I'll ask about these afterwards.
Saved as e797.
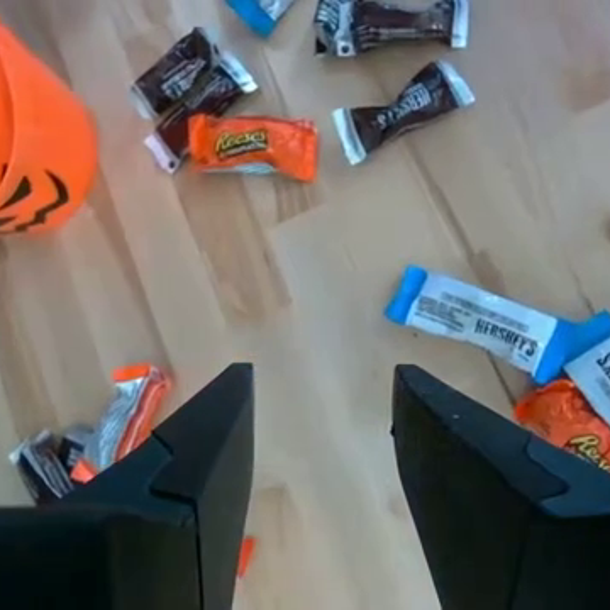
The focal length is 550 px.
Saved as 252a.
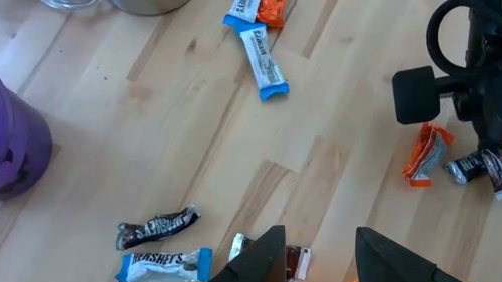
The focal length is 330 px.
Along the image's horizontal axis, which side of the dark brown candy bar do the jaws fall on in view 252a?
Right
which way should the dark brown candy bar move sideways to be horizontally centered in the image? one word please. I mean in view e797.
Left
